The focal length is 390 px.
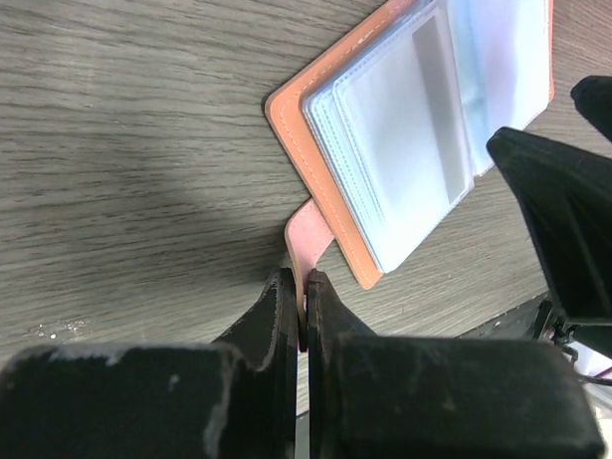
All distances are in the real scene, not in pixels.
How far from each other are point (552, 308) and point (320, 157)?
1.166 ft

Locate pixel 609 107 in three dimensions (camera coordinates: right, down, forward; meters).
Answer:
(0.127, -0.051, 0.160)

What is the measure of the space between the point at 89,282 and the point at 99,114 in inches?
1.82

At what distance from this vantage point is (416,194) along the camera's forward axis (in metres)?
0.167

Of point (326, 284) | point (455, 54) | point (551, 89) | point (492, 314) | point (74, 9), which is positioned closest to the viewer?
point (74, 9)

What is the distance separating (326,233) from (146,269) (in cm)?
6.7

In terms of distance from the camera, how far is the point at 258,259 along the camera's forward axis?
142 millimetres

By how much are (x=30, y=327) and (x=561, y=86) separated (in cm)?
28.9

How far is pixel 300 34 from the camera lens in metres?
0.119

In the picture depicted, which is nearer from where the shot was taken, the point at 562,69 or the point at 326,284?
the point at 326,284

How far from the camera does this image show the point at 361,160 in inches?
5.56

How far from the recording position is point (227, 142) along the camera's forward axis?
0.118m

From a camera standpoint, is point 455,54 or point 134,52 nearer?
point 134,52

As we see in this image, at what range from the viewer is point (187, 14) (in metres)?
0.099

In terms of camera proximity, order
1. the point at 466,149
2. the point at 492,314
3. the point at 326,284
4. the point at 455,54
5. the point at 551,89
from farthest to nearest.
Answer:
the point at 492,314, the point at 551,89, the point at 466,149, the point at 455,54, the point at 326,284

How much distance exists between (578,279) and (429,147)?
0.077 metres

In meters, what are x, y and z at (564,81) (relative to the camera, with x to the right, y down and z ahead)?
(0.159, -0.091, 0.236)

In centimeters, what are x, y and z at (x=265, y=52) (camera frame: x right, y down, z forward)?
(-1.2, -5.2, 11.5)

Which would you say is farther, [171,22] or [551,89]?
[551,89]

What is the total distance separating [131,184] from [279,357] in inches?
2.65

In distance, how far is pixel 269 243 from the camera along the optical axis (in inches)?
5.63

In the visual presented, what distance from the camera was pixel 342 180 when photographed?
0.141 meters

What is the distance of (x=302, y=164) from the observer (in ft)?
0.437
